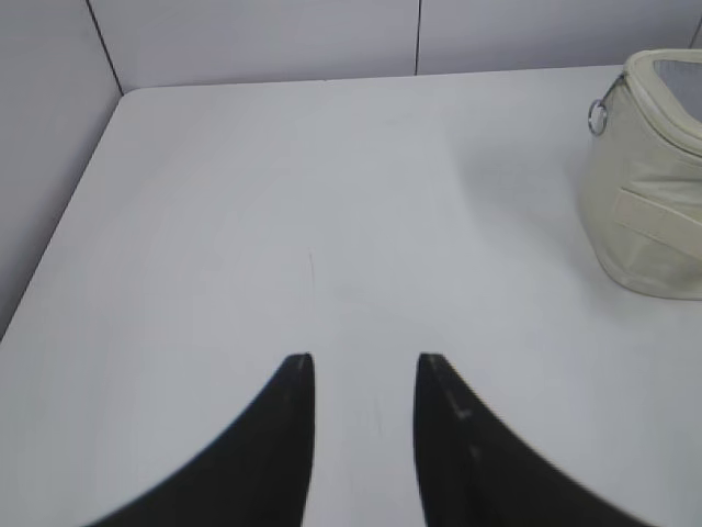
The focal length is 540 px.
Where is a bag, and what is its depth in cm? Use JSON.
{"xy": [642, 186], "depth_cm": 40.4}
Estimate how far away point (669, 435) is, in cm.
36.8
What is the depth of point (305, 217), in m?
0.532
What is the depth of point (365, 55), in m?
0.731
